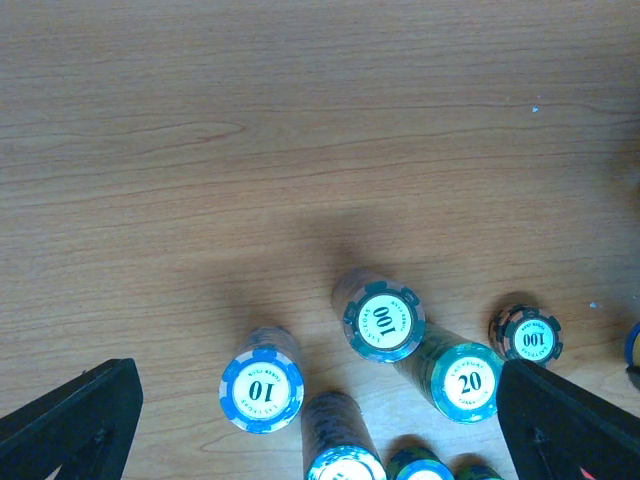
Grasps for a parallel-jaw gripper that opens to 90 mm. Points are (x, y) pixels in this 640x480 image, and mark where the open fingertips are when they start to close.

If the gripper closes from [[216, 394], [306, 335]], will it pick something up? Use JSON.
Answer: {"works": true}

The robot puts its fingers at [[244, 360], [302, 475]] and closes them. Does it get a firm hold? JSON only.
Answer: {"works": false, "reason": "finger_hits_object"}

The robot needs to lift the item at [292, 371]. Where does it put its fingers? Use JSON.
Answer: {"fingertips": [[209, 360], [321, 384]]}

